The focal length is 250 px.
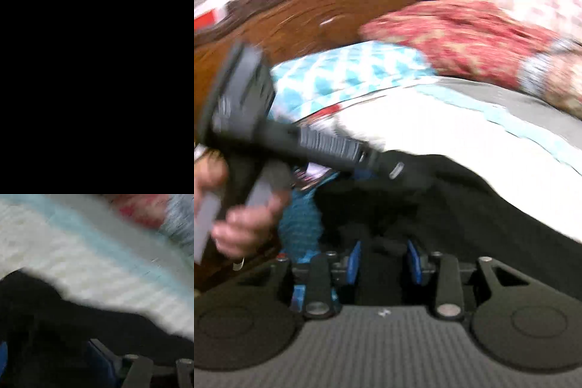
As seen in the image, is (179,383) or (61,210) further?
(61,210)

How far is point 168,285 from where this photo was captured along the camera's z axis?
59.3 cm

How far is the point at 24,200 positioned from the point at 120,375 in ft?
1.294

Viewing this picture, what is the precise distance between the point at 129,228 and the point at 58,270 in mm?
420

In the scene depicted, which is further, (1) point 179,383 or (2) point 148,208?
(2) point 148,208

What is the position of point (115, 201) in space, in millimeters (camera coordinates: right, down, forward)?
(64, -275, 726)

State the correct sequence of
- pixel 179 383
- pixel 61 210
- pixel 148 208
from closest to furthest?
pixel 179 383 < pixel 61 210 < pixel 148 208

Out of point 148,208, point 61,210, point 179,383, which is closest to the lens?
point 179,383

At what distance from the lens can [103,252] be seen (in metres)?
0.474

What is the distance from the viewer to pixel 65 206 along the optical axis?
50.3 cm

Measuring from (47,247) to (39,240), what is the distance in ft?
0.051

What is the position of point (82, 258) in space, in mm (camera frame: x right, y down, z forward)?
(-24, -53, 402)

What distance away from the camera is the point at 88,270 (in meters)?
0.389

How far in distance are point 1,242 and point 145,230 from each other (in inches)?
24.48

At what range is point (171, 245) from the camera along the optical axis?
917mm

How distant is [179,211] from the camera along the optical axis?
0.875 m

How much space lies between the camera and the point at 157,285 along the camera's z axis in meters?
0.552

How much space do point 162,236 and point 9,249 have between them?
2.371 feet

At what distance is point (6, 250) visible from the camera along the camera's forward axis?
273 millimetres

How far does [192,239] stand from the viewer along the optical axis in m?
0.940

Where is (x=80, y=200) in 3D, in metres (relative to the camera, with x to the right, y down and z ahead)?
(-0.035, -0.226, 0.590)

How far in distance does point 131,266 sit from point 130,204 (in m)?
0.313
